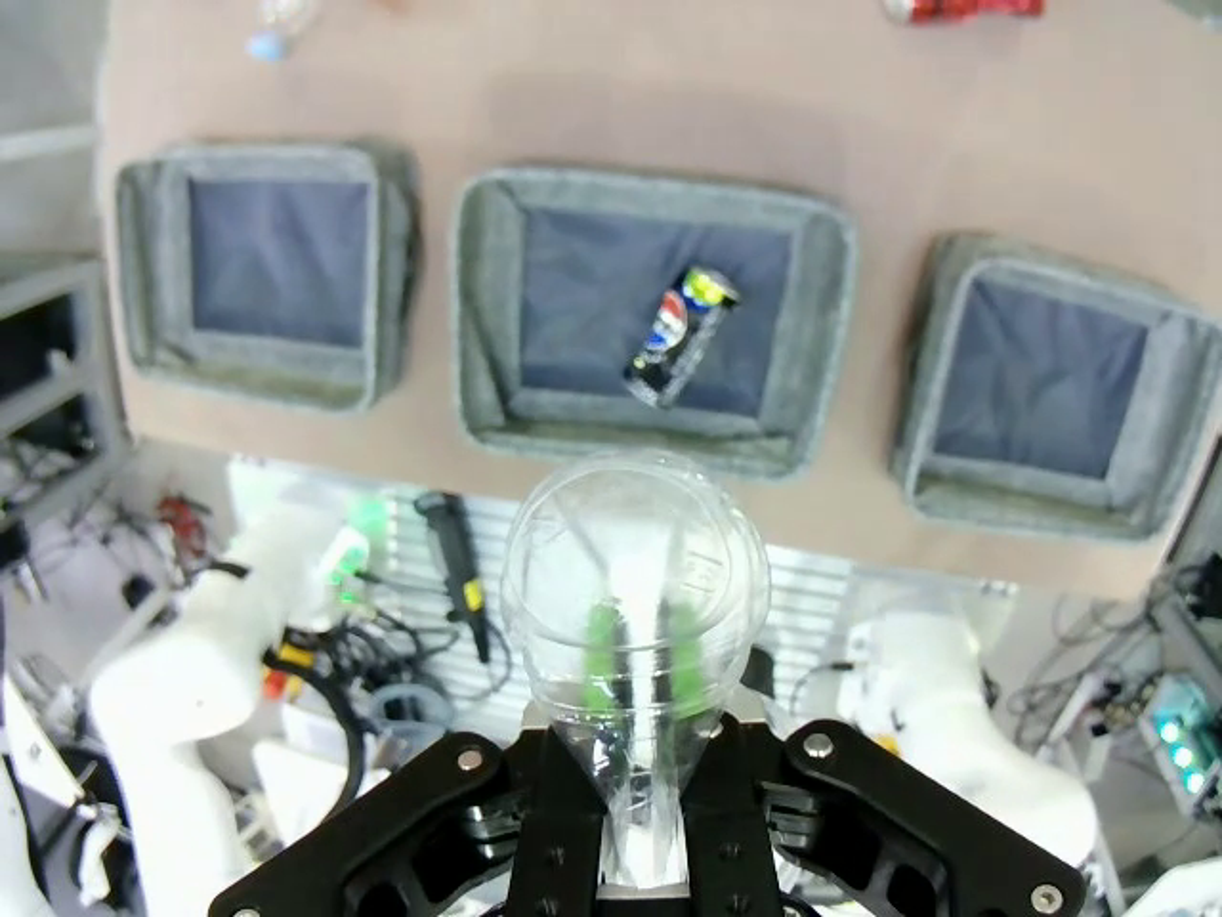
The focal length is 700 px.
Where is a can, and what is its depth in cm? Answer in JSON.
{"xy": [701, 297], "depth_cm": 50.7}
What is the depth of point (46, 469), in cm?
155.9
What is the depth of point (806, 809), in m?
0.10
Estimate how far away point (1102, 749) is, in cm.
163.7
